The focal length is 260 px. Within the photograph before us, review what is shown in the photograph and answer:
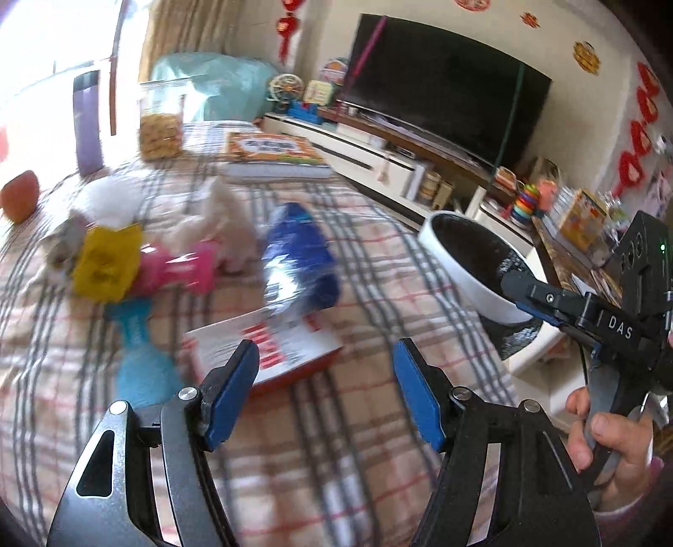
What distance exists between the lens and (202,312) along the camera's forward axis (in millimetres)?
180

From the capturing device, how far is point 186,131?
0.487m

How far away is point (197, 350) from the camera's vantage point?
5.08 inches

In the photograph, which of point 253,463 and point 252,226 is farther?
point 252,226

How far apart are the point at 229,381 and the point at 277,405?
0.078 meters

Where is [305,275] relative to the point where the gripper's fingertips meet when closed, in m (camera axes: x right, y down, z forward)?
(-0.010, -0.036, 0.009)

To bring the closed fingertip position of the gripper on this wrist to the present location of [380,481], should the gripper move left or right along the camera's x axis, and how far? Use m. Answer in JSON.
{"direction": "right", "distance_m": 0.034}

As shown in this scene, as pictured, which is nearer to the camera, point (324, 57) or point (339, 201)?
point (339, 201)

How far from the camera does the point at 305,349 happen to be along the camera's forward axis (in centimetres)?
14.8

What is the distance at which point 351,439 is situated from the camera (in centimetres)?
13.5

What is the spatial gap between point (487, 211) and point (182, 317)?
1.407m

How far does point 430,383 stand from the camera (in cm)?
7.7

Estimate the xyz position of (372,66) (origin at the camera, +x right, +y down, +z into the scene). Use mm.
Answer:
(304, -1303, 1197)

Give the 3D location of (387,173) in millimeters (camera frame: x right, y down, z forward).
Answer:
(359, -590, 1363)

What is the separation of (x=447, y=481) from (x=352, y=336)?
5.85 inches

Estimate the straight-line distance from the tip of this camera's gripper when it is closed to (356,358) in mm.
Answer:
59

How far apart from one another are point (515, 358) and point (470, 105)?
126.7 cm

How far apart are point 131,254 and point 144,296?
3.8cm

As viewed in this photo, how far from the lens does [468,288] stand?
0.780 feet

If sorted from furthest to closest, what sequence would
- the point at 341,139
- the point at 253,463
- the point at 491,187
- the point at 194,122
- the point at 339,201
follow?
the point at 341,139, the point at 491,187, the point at 194,122, the point at 339,201, the point at 253,463

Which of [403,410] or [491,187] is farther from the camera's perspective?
[491,187]

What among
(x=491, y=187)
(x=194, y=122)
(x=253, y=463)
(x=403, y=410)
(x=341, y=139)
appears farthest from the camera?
(x=341, y=139)

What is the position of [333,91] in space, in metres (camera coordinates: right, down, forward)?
(0.065, -1.262, 1.441)

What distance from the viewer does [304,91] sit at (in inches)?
61.55

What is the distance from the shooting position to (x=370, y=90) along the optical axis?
130.5 centimetres

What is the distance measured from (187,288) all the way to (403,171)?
4.521ft

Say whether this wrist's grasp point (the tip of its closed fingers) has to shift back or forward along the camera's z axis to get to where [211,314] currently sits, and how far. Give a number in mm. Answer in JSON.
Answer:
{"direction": "forward", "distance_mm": 49}
